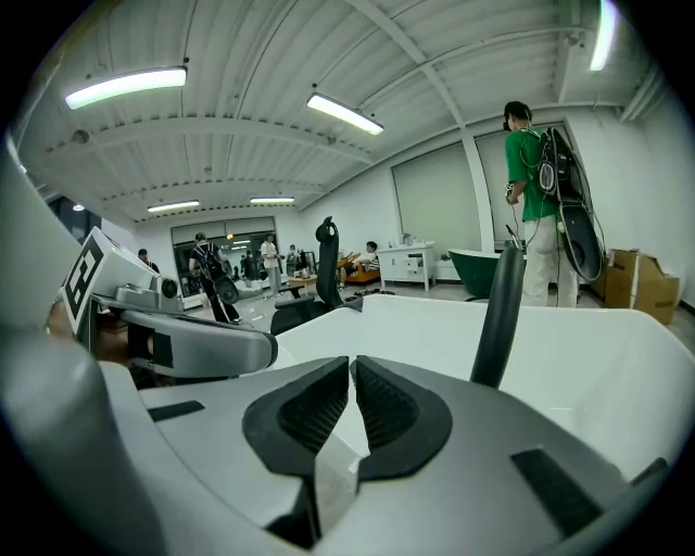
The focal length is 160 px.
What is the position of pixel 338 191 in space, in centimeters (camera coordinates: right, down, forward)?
(-35.5, -242.7, 437.3)

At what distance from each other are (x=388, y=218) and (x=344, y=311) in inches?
124.42

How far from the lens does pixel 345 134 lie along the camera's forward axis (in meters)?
2.331

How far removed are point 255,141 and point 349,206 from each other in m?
2.717

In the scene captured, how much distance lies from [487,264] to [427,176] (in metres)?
2.076

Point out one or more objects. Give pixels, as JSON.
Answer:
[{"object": "green shirt", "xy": [528, 164]}]

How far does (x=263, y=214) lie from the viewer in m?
4.818

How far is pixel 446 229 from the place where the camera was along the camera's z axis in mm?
2791

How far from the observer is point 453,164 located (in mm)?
2357

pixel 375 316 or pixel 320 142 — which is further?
pixel 320 142

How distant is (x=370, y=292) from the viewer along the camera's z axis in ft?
8.648

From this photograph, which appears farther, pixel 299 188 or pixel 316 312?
pixel 299 188

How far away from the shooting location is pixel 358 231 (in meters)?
4.210

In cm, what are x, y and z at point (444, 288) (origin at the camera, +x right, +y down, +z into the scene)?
(168.3, 21.3, 270.0)

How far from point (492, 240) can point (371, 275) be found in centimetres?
249.0

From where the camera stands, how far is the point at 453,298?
2.221 m

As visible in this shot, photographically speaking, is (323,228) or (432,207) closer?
(323,228)

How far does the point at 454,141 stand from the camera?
214.6 cm
